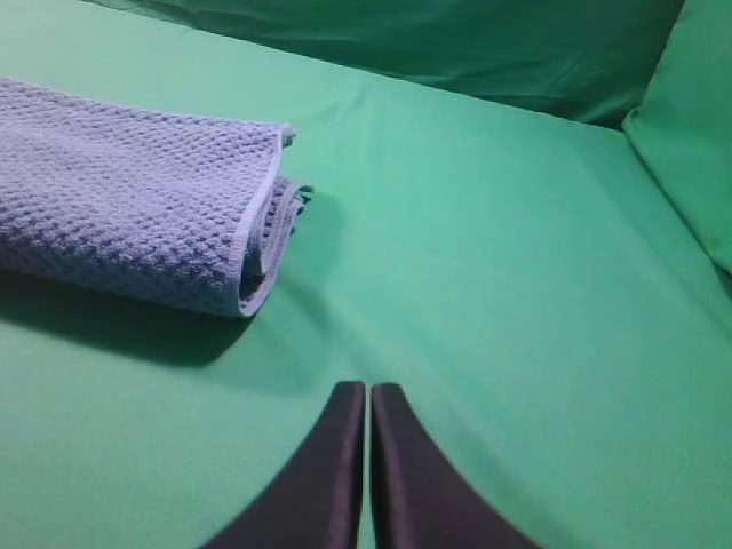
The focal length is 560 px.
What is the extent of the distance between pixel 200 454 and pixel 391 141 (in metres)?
0.36

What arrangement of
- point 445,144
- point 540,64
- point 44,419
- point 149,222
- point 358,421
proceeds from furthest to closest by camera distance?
point 540,64 > point 445,144 > point 149,222 > point 44,419 > point 358,421

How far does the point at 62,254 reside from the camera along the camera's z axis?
28.8cm

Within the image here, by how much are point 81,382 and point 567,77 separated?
1.968 feet

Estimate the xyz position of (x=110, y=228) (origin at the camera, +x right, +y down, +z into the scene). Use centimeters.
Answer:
(-13.1, -1.7, 29.3)

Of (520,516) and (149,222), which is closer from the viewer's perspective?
(520,516)

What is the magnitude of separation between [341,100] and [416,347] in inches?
13.82

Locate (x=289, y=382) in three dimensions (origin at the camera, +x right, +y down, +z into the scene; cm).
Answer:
(-3.8, 6.2, 28.9)

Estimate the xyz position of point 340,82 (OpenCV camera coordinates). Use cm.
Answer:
(-2.7, -19.9, 63.1)

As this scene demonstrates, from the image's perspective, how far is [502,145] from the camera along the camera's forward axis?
0.57m

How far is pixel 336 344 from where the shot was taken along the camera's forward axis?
0.32m

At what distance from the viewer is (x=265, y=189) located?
0.34 m

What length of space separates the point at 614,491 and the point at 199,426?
19.8 centimetres

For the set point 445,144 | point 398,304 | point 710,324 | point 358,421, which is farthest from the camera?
point 445,144

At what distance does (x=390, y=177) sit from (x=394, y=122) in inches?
4.46

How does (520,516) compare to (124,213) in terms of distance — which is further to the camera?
(124,213)

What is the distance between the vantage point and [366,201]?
44.1 centimetres

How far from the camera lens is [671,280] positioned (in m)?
0.42

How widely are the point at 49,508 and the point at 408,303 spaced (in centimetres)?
21.2

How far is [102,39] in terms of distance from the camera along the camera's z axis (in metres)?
0.61

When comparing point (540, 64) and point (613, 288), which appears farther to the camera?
point (540, 64)

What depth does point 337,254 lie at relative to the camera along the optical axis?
38.2 cm

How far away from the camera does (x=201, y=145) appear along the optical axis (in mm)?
390
